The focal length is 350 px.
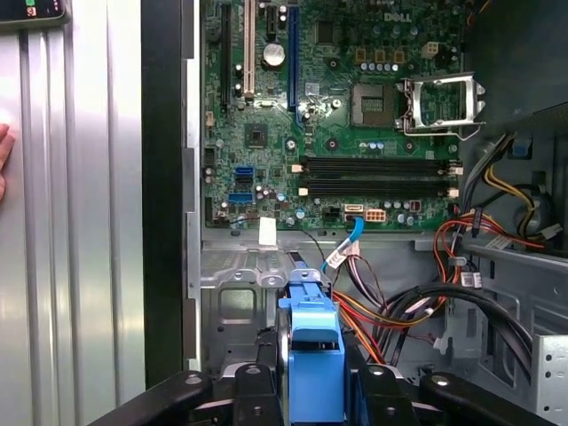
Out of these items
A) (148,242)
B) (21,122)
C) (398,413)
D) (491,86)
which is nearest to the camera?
(398,413)

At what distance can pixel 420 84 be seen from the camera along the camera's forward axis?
12.87 inches

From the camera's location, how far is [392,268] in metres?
0.352

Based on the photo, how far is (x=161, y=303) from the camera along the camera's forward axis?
172 millimetres

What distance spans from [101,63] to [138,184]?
118mm

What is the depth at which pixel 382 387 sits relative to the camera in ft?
0.330

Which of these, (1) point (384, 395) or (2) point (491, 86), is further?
(2) point (491, 86)

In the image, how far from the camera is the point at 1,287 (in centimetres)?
33.1

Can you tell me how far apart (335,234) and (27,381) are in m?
0.330

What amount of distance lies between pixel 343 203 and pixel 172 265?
0.198 metres

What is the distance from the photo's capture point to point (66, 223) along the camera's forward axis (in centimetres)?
33.4

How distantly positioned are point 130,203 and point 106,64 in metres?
0.133

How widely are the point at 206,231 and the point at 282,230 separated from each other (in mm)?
72

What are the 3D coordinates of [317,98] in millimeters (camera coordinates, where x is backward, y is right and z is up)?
(-327, 31, 111)

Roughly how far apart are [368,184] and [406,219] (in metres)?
0.051

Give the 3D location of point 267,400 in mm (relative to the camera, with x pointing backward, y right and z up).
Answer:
(-92, -4, -48)

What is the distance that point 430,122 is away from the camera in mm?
331

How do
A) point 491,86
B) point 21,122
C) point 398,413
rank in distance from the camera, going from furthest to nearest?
point 21,122, point 491,86, point 398,413

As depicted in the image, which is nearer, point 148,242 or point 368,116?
point 148,242

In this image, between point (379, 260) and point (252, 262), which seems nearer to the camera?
point (252, 262)

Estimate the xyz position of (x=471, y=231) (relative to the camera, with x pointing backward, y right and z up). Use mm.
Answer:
(-304, 164, -12)

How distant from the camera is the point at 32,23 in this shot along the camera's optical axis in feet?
1.038

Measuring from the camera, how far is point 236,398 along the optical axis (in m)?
0.093
